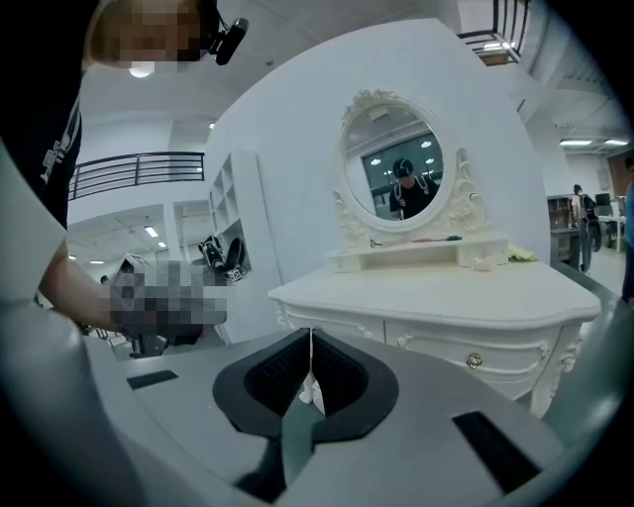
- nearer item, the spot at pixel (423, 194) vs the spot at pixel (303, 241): The spot at pixel (423, 194).
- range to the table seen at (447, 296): 274 mm.
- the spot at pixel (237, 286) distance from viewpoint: 1073 mm.
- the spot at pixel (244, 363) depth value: 63 mm.
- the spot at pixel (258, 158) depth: 1232 mm.
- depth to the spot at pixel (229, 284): 1061 mm.
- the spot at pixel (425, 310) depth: 261 mm.
